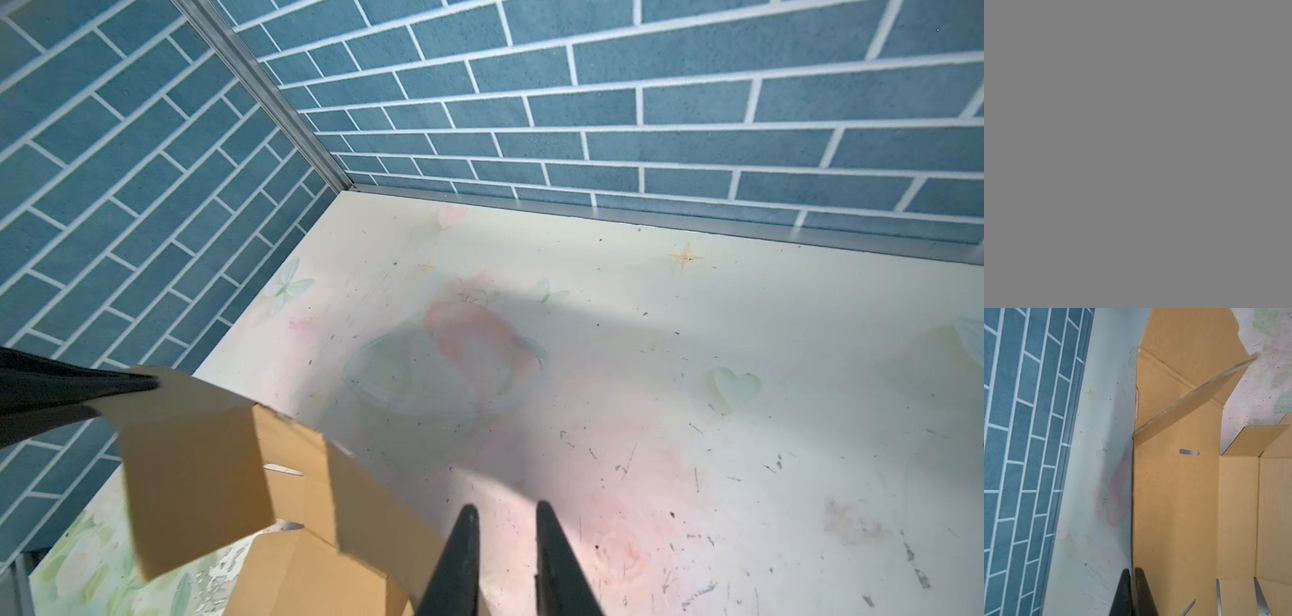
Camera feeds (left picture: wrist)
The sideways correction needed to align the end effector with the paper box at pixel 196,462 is 128 millimetres to the left.
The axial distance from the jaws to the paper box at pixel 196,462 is 46 millimetres.
